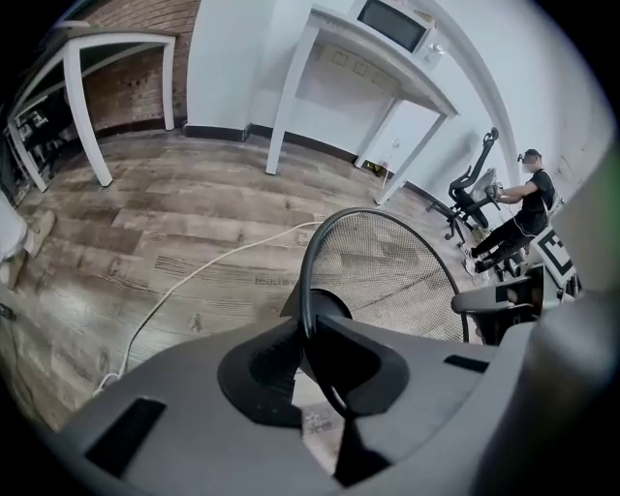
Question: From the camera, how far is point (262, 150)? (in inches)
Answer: About 33.4 in

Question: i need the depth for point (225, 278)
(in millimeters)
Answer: About 395 mm

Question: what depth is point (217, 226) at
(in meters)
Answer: About 0.473 m

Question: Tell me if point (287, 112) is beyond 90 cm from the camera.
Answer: No

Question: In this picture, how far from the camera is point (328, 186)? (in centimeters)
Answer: About 85.9 cm

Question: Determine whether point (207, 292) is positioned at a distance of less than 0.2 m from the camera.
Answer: No

